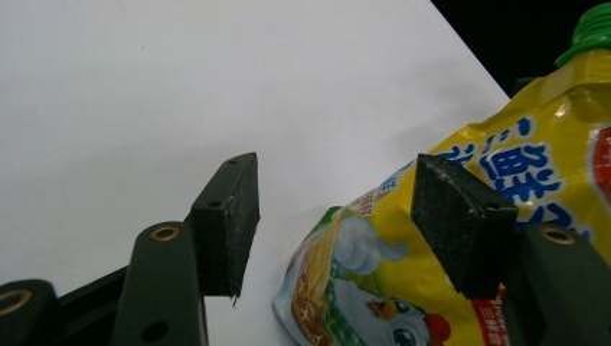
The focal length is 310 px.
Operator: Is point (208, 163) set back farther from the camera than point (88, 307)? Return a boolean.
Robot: true
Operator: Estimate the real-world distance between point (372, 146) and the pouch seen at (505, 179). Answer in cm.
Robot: roughly 19.8 centimeters
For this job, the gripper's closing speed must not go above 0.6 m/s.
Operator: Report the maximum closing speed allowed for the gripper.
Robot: The maximum closing speed allowed is 0.6 m/s.
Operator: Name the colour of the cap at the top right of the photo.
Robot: The cap is green.
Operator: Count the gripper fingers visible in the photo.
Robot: There are two gripper fingers.
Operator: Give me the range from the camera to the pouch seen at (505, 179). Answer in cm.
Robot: roughly 11.0 centimeters
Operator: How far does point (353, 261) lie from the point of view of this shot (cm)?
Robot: roughly 14.6 centimeters
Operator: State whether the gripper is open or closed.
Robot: The gripper is open.
